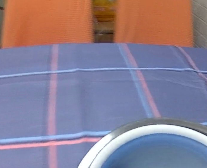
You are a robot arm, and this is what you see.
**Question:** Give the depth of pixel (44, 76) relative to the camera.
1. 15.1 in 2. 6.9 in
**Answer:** 1

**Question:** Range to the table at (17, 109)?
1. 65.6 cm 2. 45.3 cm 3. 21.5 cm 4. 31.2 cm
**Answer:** 4

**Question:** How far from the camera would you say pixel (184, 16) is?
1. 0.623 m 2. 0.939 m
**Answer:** 2

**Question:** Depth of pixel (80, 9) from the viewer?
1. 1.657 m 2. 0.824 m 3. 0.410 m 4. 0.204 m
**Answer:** 2

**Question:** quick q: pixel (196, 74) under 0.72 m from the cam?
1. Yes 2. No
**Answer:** 1

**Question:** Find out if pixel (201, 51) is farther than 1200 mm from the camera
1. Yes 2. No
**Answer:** 2

